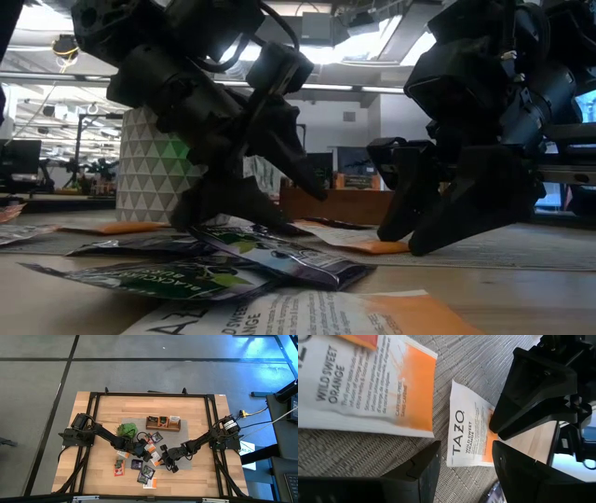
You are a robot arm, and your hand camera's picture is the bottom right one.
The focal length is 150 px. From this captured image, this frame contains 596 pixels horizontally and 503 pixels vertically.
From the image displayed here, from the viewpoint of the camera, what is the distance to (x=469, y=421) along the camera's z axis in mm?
137

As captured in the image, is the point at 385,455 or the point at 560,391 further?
the point at 560,391

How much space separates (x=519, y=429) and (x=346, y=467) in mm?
169

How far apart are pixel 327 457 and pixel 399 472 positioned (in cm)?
3.5

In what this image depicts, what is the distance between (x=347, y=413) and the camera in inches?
2.81

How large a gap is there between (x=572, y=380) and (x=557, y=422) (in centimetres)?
32.9

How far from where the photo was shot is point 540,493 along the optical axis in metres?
0.06

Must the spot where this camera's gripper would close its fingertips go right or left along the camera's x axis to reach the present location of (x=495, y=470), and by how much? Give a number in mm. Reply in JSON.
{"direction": "right", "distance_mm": 22}

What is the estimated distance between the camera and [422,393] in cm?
10.1

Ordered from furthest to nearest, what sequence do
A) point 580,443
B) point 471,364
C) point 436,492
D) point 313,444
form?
1. point 580,443
2. point 471,364
3. point 436,492
4. point 313,444

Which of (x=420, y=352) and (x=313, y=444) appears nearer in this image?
(x=313, y=444)

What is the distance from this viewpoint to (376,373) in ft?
0.27

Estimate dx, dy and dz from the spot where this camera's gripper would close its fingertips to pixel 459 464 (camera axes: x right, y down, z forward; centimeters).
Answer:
(-0.1, 1.7, 1.7)

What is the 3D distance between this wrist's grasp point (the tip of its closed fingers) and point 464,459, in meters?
0.03

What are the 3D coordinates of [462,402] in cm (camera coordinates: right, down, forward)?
(1.3, -1.5, 13.2)

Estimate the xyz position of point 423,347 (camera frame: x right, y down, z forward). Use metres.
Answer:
(-0.017, -0.050, 0.103)

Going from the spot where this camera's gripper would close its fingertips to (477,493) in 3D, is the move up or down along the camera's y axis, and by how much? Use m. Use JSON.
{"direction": "down", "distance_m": 0.051}

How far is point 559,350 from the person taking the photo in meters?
0.12

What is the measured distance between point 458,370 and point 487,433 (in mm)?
71

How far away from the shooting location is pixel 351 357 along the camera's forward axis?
2.89 inches

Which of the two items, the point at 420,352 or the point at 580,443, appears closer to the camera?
the point at 420,352

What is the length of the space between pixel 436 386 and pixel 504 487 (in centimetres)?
8.1

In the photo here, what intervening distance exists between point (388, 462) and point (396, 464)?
0.02 m

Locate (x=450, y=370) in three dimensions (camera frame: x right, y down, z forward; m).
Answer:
(0.002, -0.041, 0.122)

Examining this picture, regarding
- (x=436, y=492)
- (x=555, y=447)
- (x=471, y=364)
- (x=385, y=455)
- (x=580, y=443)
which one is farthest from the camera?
(x=580, y=443)

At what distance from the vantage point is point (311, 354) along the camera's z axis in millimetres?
63

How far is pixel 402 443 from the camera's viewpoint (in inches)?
3.63
